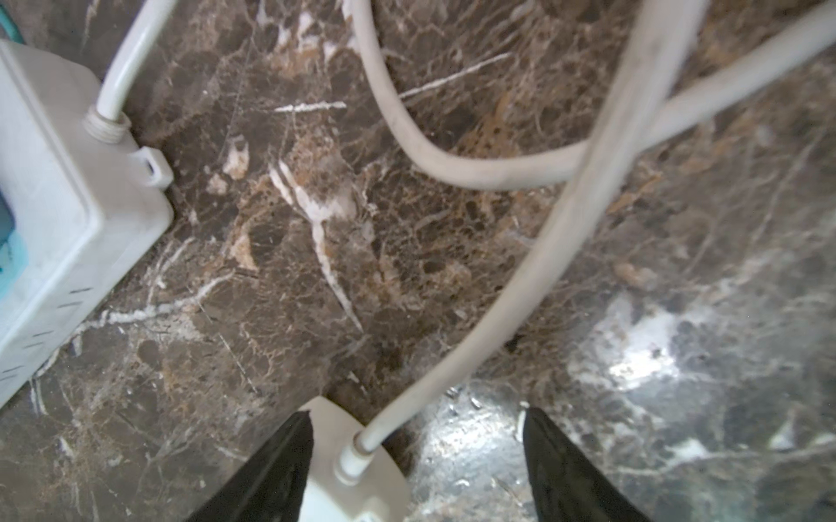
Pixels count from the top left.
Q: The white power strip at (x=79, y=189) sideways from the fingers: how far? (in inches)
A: For the white power strip at (x=79, y=189): 4.7 in left.
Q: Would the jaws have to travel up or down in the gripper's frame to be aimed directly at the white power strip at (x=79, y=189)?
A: In the tool frame, pointing straight at the white power strip at (x=79, y=189) requires the gripper to move up.
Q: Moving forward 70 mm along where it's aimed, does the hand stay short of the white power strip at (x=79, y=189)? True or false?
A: false
